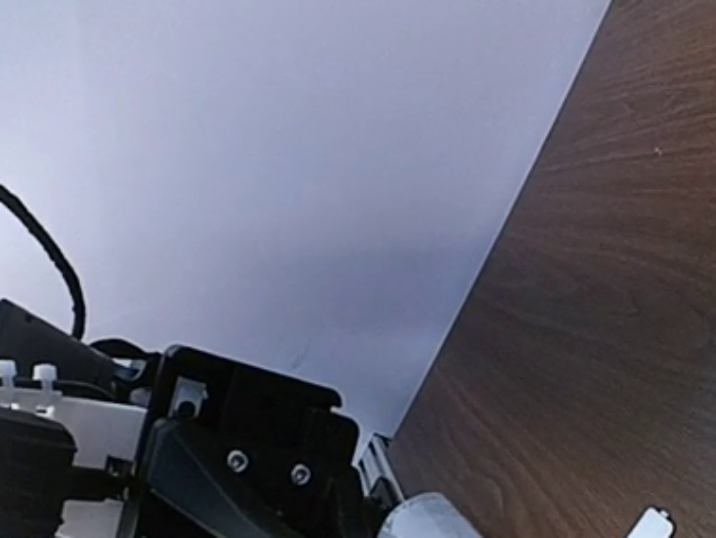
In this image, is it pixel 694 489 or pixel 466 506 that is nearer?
pixel 694 489

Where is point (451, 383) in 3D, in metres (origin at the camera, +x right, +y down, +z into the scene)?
(0.102, 0.126, 0.694)

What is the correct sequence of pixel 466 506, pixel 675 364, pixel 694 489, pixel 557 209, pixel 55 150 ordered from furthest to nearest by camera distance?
pixel 55 150
pixel 557 209
pixel 466 506
pixel 675 364
pixel 694 489

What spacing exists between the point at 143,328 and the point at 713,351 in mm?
664

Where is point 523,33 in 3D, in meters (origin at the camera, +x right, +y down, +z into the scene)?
(0.223, -0.321, 0.815)

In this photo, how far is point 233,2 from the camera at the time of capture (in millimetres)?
767

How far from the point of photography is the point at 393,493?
69.6 cm

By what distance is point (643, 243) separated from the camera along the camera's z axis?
1.525 ft

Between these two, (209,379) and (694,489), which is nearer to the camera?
(209,379)

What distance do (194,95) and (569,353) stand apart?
546 mm

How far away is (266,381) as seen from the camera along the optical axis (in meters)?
0.208

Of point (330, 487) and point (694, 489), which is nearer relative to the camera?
point (330, 487)

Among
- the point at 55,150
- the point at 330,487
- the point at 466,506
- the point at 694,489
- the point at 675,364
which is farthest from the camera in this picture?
the point at 55,150

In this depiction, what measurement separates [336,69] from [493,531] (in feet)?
1.888

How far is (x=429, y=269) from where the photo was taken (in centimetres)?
82.4

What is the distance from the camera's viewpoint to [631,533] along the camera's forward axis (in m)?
0.324

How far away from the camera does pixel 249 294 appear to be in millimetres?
803

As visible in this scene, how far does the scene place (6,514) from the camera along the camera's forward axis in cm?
15.0

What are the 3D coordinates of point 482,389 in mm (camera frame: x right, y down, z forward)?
(122, 119, 619)

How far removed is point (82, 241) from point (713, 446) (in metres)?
0.730

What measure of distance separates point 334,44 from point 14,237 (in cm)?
48.4

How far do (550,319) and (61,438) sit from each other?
47.0cm

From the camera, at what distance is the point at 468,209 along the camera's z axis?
2.703 feet
